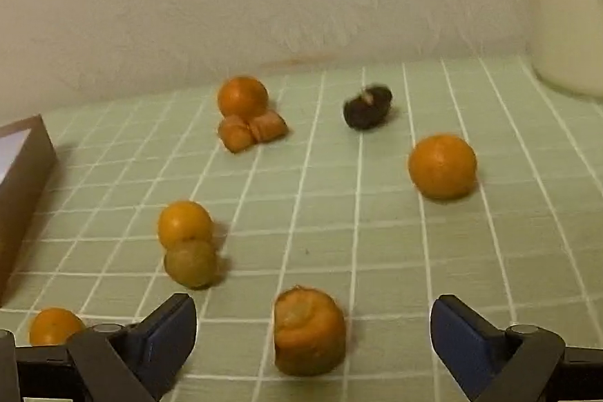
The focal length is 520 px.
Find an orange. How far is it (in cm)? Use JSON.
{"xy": [443, 165], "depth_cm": 28.4}
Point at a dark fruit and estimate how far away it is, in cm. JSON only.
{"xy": [369, 109], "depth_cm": 37.3}
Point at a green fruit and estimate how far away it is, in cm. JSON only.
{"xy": [189, 262], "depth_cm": 25.8}
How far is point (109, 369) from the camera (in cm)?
7.9
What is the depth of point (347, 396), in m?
0.199
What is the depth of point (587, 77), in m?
0.364
